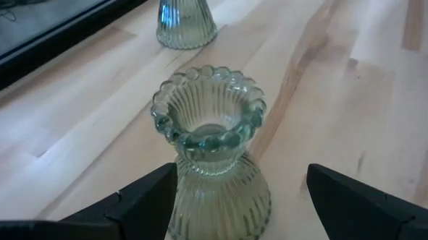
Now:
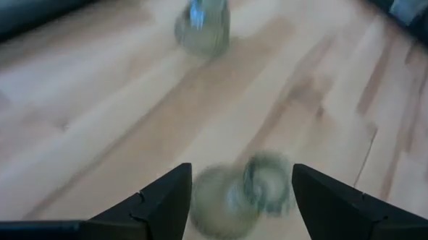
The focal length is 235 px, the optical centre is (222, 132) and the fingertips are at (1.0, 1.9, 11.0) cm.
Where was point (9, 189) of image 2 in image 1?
out of view
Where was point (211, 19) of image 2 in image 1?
[190, 16]
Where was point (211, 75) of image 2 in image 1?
[203, 63]
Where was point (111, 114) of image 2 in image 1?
[95, 125]
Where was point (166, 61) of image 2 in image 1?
[151, 63]
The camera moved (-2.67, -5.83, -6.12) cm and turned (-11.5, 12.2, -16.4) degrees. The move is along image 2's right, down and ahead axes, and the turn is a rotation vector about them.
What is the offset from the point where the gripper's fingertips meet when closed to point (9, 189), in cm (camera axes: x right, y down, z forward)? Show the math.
In image 1: out of view, so can't triangulate
Estimated depth ≈ 17.3 cm
Right of the camera ≈ -15.9 cm
Down from the camera ≈ 4.3 cm
From the fingertips = (right, down, depth) - fingertips = (-15.9, 4.3, 17.3) - (1.0, 1.9, 11.0) = (-16.9, 2.4, 6.3) cm
Between the fingers? no
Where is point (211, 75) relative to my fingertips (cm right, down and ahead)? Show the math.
In image 1: (203, 63)
Lens distortion: small
Corrected for the turn = (203, 63) rotated by (11.5, -12.2, 16.4) degrees = (178, -6)
Disparity in y = -6 - 75 = -81 px
Pixels from centre = -6 - 132 = -138 px
Depth = (focal length × move down - pixels from centre × move ahead) / disparity = (235 × (-5.83) - (-138) × (-6.12)) / (-81) = (-1370.05 - 844.56) / (-81) = -2214.61 / (-81) = 27.3 cm
Right of the camera = (x - centre x) × depth / focal length = (211 - 222) × 27.3 / 235 = -1.3 cm
Down from the camera = (y - centre y) × depth / focal length = (75 - 132) × 27.3 / 235 = -6.6 cm
From the fingertips = (right, down, depth) - fingertips = (-1.3, -6.6, 27.3) - (1.0, 1.9, 11.0) = (-2.3, -8.5, 16.3) cm
Between the fingers? no
